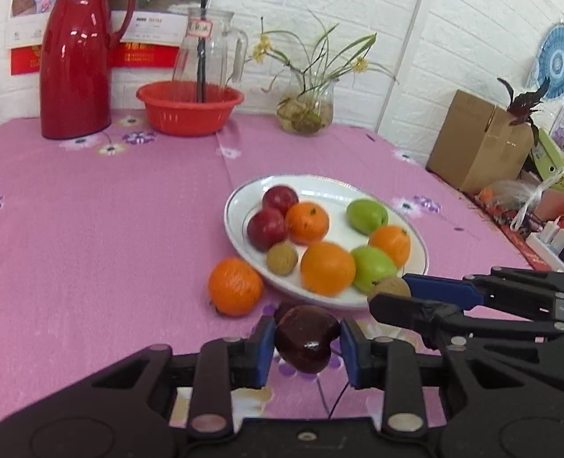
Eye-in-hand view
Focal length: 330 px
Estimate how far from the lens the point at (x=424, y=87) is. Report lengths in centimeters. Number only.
73.1
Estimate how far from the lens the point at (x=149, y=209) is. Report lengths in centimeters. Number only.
33.3
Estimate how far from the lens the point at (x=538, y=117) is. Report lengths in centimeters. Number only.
89.7
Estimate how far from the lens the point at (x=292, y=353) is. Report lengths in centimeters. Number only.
13.5
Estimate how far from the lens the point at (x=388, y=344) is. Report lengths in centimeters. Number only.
9.7
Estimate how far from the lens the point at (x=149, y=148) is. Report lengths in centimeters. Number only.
45.5
